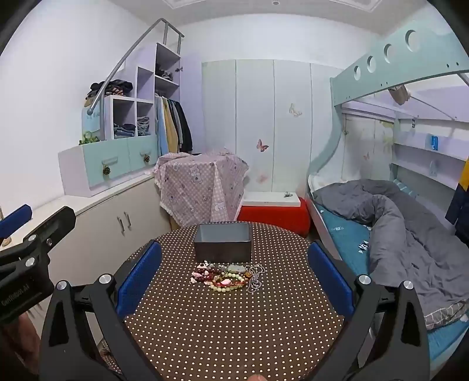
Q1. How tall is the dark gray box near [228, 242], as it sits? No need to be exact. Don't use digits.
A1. seven centimetres

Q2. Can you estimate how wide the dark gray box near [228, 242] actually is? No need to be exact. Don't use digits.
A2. fourteen centimetres

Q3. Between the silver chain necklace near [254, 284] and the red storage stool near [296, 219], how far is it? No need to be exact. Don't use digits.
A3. one hundred thirty-seven centimetres

